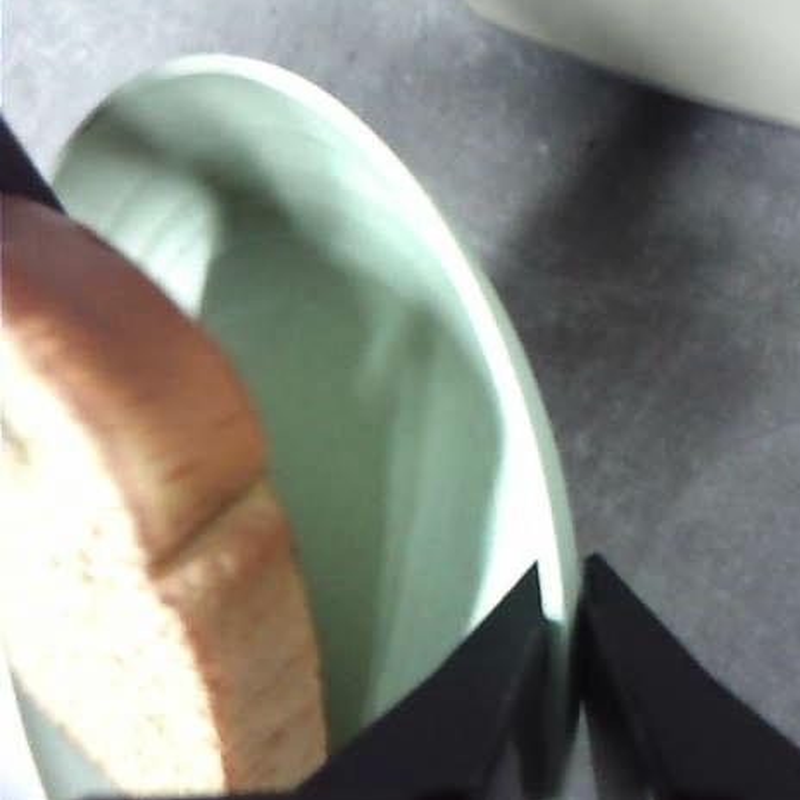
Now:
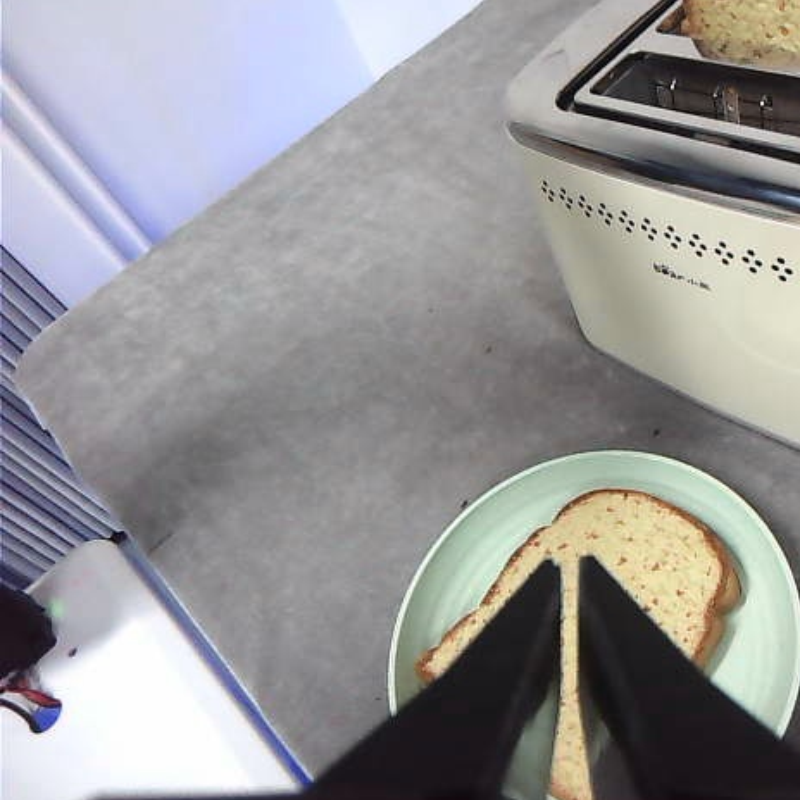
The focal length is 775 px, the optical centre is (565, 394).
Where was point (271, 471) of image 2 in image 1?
hidden
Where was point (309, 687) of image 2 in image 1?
hidden
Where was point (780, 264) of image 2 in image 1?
out of view
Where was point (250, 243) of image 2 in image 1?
out of view
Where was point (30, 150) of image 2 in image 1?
out of view
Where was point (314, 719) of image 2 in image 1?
hidden
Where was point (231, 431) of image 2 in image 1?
hidden
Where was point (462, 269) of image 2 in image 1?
out of view
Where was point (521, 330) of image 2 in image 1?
[391, 15]
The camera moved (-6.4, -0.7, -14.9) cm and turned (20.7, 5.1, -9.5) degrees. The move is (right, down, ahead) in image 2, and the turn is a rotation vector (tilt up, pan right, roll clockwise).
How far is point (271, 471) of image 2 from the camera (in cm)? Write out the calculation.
Same point in image 1: hidden, so can't triangulate
Depth ~ 52.4 cm
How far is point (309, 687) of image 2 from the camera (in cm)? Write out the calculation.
Same point in image 1: hidden, so can't triangulate
Depth ~ 41.7 cm
